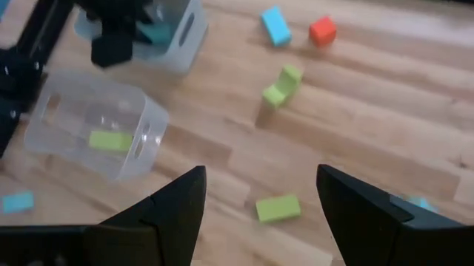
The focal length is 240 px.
Query: Which direction, right or left, would you tug the red-orange cube at column 323, row 26 to get it nearer the middle of the image?
Result: Left
Query: To lose sight of the red-orange cube at column 323, row 26 as quickly as possible by panning, which way should the camera go, right or left?
Result: Left
Query: To push the green block at column 278, row 207 toward the gripper, which side of it should your hand go on, left or right, as seen from the camera?
Result: Right
